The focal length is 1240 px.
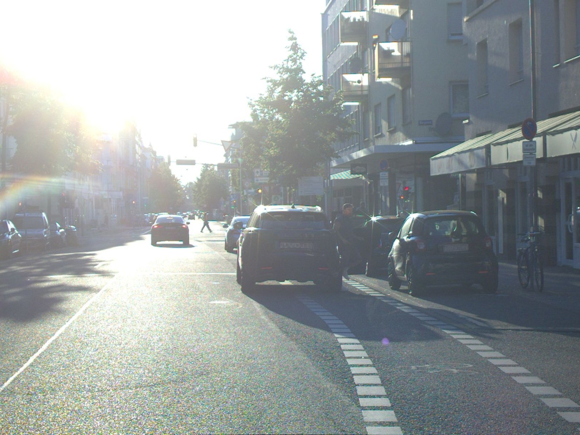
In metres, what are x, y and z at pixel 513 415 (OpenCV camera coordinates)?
(1.74, 1.53, 9.67)

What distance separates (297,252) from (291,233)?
373mm

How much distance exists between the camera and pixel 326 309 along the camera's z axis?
1986 centimetres

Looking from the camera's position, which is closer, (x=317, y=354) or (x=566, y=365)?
(x=566, y=365)

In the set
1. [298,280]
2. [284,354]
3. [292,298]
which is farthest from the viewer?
[298,280]

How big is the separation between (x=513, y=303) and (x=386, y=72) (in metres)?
39.0

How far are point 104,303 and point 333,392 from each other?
10432 mm

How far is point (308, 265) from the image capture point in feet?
75.3

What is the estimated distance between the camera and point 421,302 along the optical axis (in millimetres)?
21897

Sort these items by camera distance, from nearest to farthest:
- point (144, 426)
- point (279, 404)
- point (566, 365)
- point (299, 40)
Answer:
1. point (144, 426)
2. point (279, 404)
3. point (566, 365)
4. point (299, 40)

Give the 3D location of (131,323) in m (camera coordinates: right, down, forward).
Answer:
(-2.19, 1.45, 17.07)

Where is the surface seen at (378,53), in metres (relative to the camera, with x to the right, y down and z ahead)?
(4.33, -7.98, 60.83)

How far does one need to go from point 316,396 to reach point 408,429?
6.04ft

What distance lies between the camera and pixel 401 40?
55535 millimetres

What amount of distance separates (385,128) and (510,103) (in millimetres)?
24659

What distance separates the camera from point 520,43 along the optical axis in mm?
34111

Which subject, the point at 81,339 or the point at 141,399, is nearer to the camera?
the point at 141,399

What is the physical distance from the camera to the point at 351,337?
15.6 m

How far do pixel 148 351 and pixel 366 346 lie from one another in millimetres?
2564

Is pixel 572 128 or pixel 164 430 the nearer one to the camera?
pixel 164 430

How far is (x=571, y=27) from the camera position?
29.6 metres

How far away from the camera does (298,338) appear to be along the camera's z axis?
15.4 m

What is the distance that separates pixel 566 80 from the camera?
1174 inches
